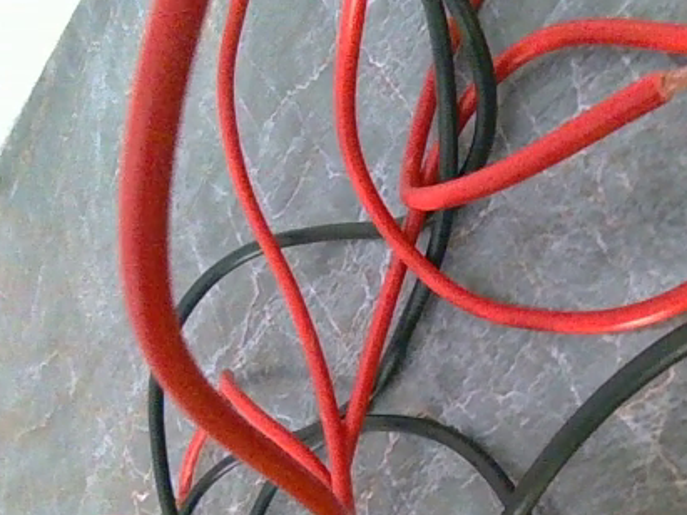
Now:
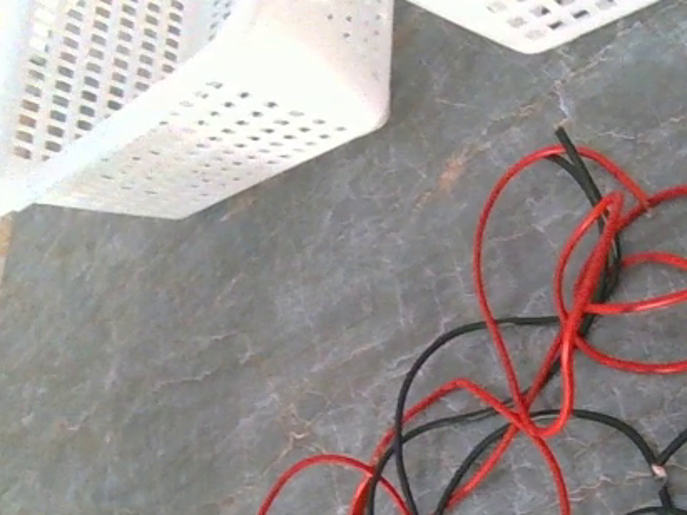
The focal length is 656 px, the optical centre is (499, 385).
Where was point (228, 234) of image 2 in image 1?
[22, 215]
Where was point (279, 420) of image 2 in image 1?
[118, 474]
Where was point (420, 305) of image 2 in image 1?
[220, 259]
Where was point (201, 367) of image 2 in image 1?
[40, 407]
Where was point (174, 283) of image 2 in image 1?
out of view
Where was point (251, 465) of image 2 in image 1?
out of view
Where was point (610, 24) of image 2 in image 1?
out of view
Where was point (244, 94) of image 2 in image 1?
out of view
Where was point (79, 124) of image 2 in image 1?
out of view
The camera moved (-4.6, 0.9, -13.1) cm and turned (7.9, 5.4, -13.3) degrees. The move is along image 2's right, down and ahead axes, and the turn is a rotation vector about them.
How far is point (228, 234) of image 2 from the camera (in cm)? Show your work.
Match in image 1: (22, 215)
Lens distortion: too large to triangulate
Depth ≈ 40.1 cm
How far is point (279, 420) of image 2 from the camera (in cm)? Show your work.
Match in image 1: (118, 474)
Lens distortion: small
With the camera's turn undone = (118, 474) rotated by (-7.9, -5.4, 13.3) degrees = (-1, 470)
Parallax in x = -1 - 279 = -280 px
Pixels from centre = -1 - 499 = -500 px
Depth = (focal length · move right - pixels from centre · move ahead) / parallax = (656 · (-4.6) - (-500) · (-13.1)) / (-280) = (-3017.6 - 6550) / (-280) = -9567.6 / (-280) = 34.2 cm
